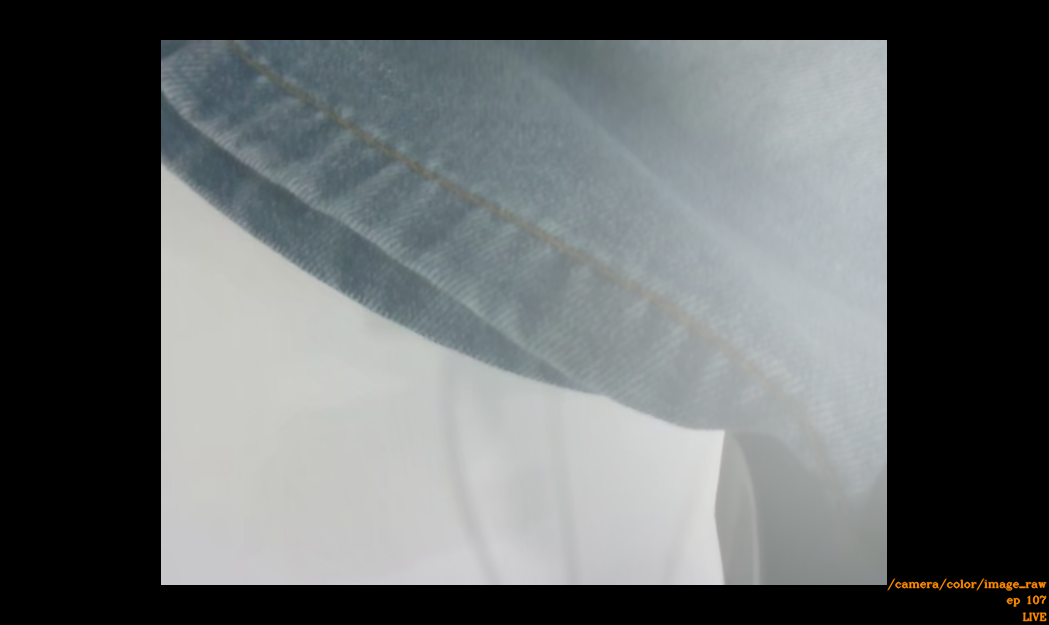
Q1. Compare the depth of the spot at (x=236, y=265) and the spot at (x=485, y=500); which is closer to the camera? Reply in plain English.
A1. Between the spot at (x=236, y=265) and the spot at (x=485, y=500), the one closer to the camera is the spot at (x=236, y=265).

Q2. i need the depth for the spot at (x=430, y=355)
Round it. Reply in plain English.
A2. The depth at the spot at (x=430, y=355) is 0.22 meters.

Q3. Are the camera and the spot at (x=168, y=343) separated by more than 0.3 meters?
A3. no

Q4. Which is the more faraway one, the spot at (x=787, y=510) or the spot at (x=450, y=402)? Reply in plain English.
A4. Of the pair the spot at (x=787, y=510) and the spot at (x=450, y=402), the one farther out is the spot at (x=450, y=402).

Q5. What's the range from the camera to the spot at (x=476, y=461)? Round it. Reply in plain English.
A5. The depth at the spot at (x=476, y=461) is 0.24 meters.

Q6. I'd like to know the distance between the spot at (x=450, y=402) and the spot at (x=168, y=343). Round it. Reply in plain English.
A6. Measured point to point, the spot at (x=450, y=402) and the spot at (x=168, y=343) are 0.09 meters apart.

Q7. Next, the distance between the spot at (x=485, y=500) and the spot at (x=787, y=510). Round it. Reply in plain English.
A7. A string stretched from the spot at (x=485, y=500) to the spot at (x=787, y=510) would measure 0.16 meters.

